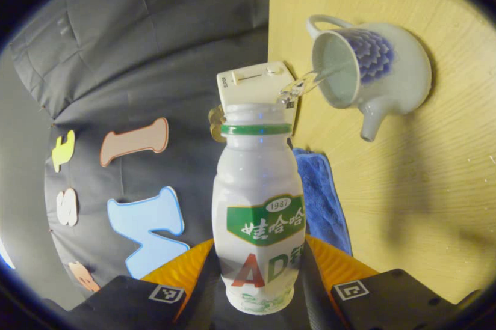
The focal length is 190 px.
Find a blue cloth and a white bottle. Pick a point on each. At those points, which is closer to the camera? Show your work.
Blue cloth: at (327, 223), depth ≈ 35.6 cm
White bottle: at (260, 217), depth ≈ 8.9 cm
Depths: 8.9 < 35.6
Answer: white bottle
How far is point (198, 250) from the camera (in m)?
0.114
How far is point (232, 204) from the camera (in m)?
0.092
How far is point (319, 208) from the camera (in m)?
0.378
